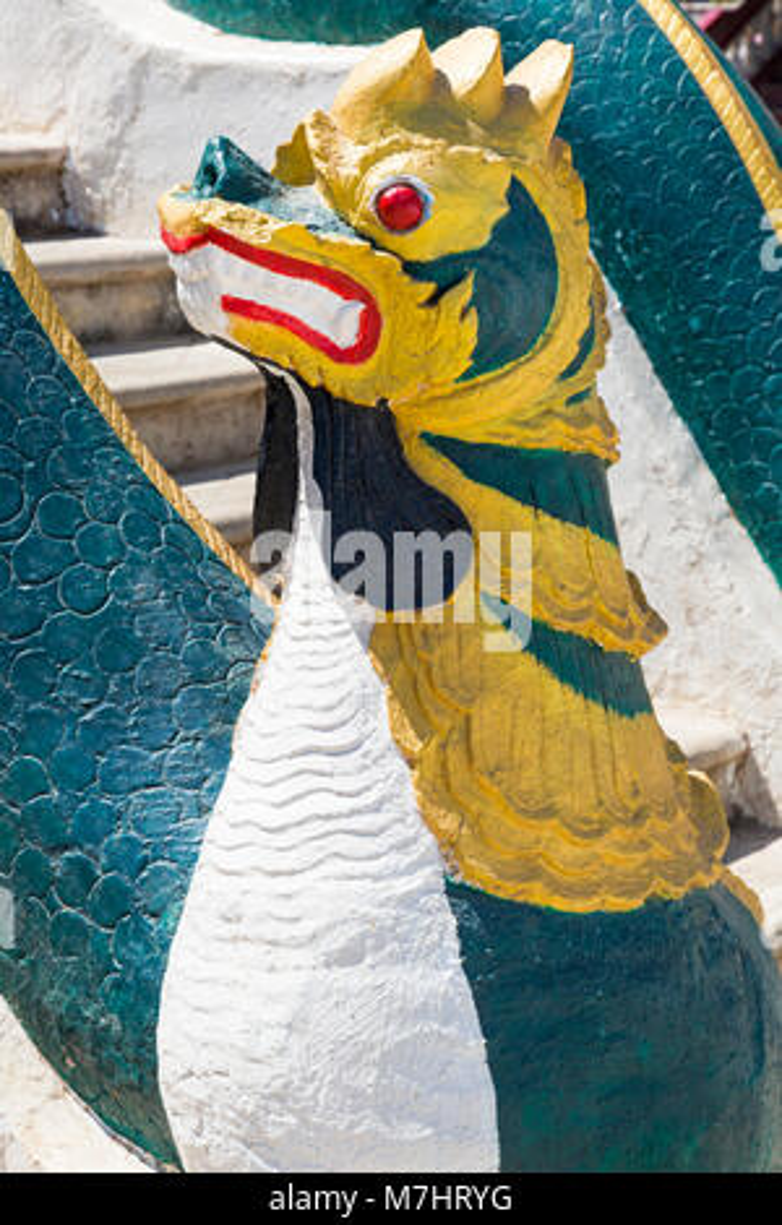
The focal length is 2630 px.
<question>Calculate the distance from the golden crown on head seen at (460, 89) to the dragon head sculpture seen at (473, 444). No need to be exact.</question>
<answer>Roughly 0.3 meters.</answer>
